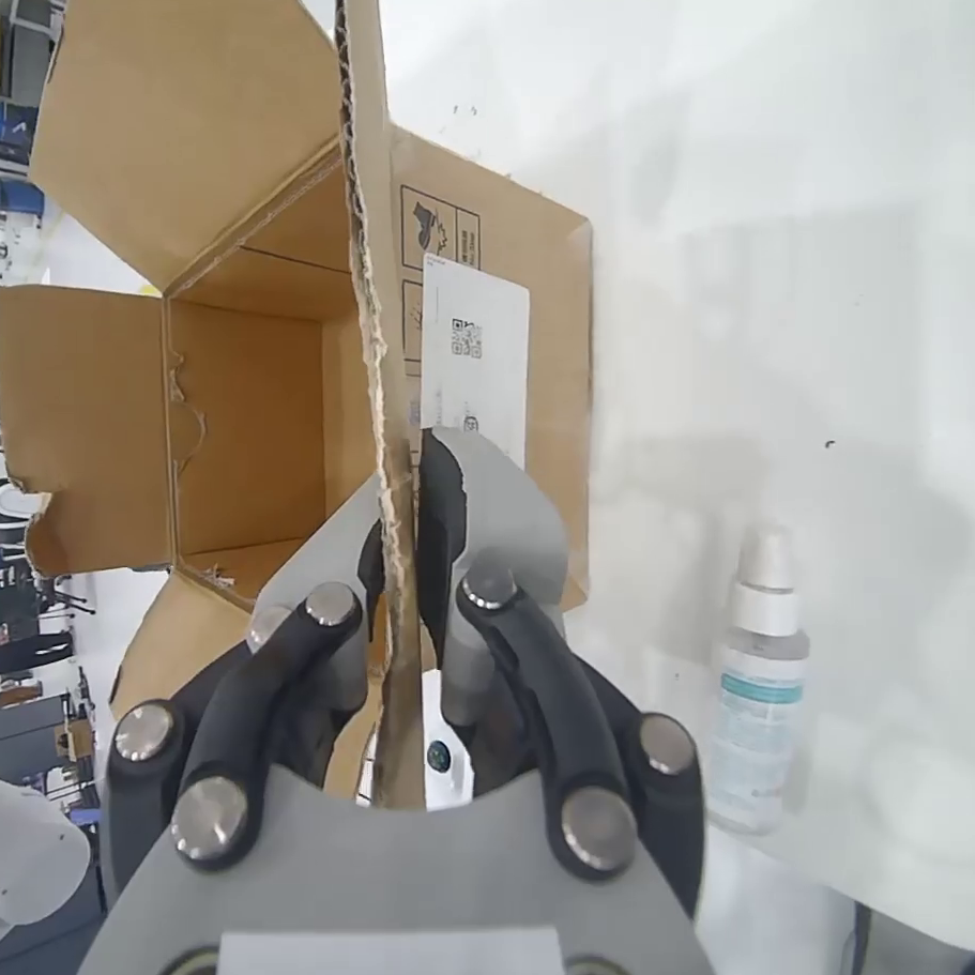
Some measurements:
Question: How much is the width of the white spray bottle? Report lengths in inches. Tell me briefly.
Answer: Just about 1.4 inches.

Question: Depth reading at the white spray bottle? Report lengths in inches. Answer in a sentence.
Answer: I'd estimate 8.7 inches.

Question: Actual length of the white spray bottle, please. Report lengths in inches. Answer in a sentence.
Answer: My estimate is 5.6 inches.

